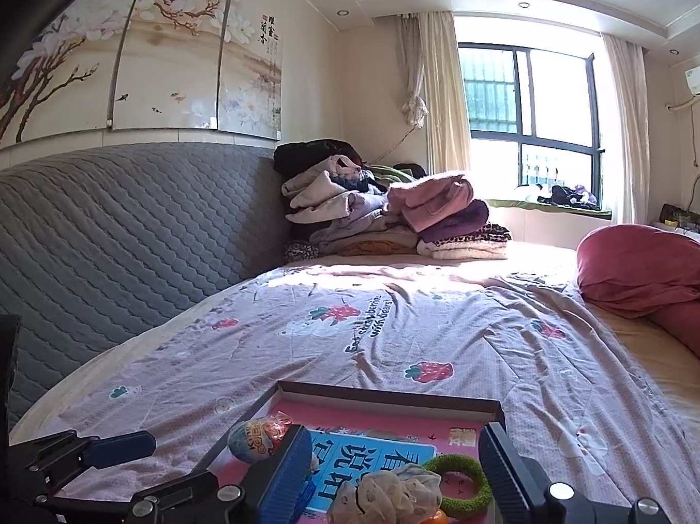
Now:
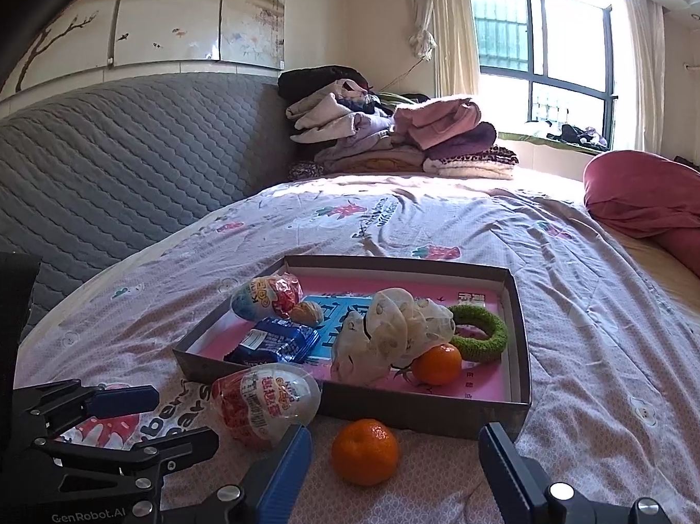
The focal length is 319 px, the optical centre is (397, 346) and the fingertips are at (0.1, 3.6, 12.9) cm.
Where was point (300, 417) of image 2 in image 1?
out of view
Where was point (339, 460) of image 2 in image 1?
out of view
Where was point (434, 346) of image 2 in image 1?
[421, 521]
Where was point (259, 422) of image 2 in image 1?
out of view
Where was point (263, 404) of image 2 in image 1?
out of view
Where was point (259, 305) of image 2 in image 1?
[255, 452]
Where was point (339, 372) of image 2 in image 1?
out of view
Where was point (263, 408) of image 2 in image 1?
out of view
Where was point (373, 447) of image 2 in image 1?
out of view
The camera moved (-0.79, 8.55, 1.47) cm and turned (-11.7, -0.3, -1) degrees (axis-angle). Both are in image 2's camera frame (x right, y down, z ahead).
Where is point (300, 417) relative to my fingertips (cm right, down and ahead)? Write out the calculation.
Match in image 1: out of view, so can't triangulate
Estimated depth ≈ 18.5 cm
Right of the camera ≈ -5.9 cm
Down from the camera ≈ 4.3 cm
Offset = (right, down, depth) − fingertips = (-5.9, 4.3, 18.5) − (0.1, 3.6, 12.9) = (-6.0, 0.7, 5.6) cm
Between the fingers? no
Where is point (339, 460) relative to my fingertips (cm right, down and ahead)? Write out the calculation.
Match in image 1: out of view, so can't triangulate
Estimated depth ≈ 17.3 cm
Right of the camera ≈ -3.3 cm
Down from the camera ≈ 6.5 cm
Offset = (right, down, depth) − fingertips = (-3.3, 6.5, 17.3) − (0.1, 3.6, 12.9) = (-3.4, 2.9, 4.4) cm
Between the fingers? no
